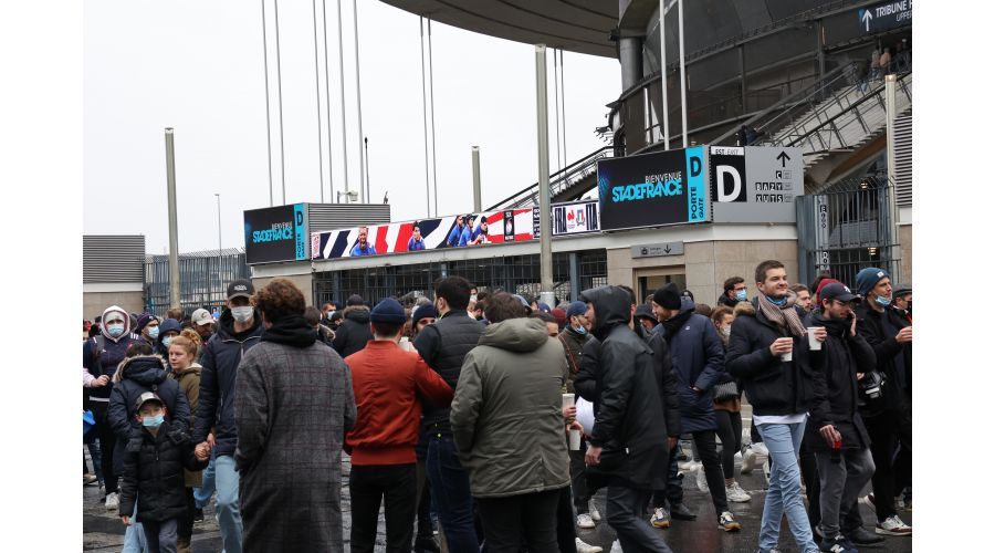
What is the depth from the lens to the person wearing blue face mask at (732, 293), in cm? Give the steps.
Opposite edges: (732, 276), (732, 308)
True size across the line of sight ≈ 32.4 cm
Size in the image = 308 - 276 = 32 px
Focal length ≈ 1220 px
Depth = focal length * true size / size in the image = 1220 * 32.4 / 32 = 1235.2 cm
